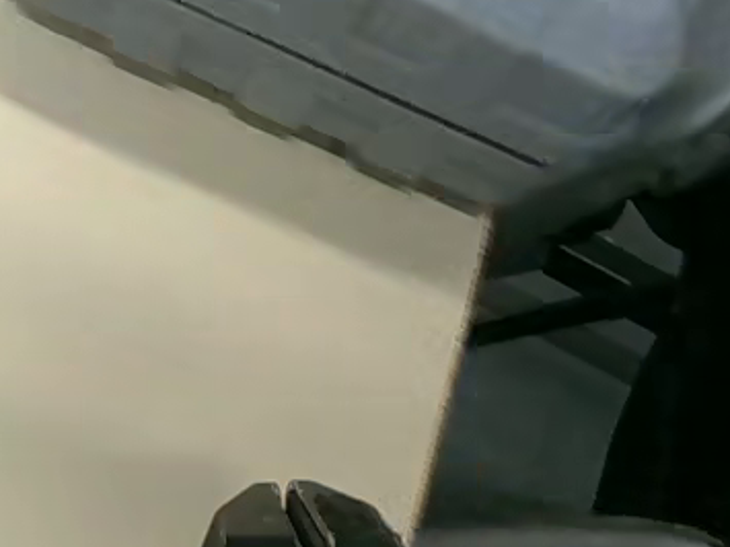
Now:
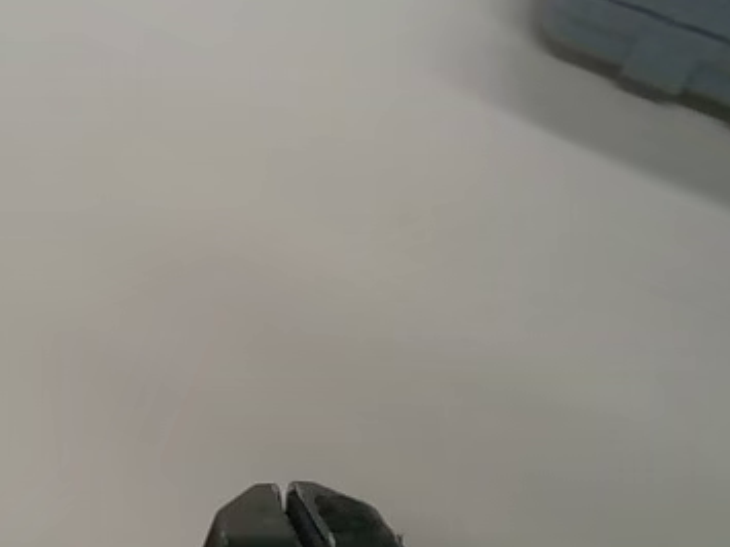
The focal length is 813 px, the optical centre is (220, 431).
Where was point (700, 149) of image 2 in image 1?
[200, 138]
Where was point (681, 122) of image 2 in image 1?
[179, 105]
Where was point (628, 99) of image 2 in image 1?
[118, 75]
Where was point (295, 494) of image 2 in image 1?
on the gripper
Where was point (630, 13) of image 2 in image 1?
out of view
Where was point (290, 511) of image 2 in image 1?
on the gripper
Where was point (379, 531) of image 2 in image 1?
on the gripper
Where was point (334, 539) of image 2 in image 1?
on the gripper
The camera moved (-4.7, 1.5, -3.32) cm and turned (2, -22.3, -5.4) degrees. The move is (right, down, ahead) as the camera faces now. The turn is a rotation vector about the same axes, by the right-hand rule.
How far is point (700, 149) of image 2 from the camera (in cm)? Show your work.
Match in image 1: (200, 138)
Lens distortion: small
With the camera's turn undone = (200, 138) rotated by (-2, 22.3, 5.4) degrees = (557, 164)
Disparity in x = 557 - 700 = -143 px
Pixels from centre = 557 - 220 = 337 px
Depth = (focal length * move right - pixels from centre * move ahead) / disparity = (813 * (-4.7) - 337 * (-3.32)) / (-143) = (-3821.1 - (-1118.84)) / (-143) = -2702.26 / (-143) = 18.9 cm
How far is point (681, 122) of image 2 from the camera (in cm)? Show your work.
Match in image 1: (179, 105)
Lens distortion: small
With the camera's turn undone = (179, 105) rotated by (-2, 22.3, 5.4) degrees = (537, 131)
Disparity in x = 537 - 681 = -144 px
Pixels from centre = 537 - 220 = 317 px
Depth = (focal length * move right - pixels from centre * move ahead) / disparity = (813 * (-4.7) - 317 * (-3.32)) / (-144) = (-3821.1 - (-1052.44)) / (-144) = -2768.66 / (-144) = 19.2 cm
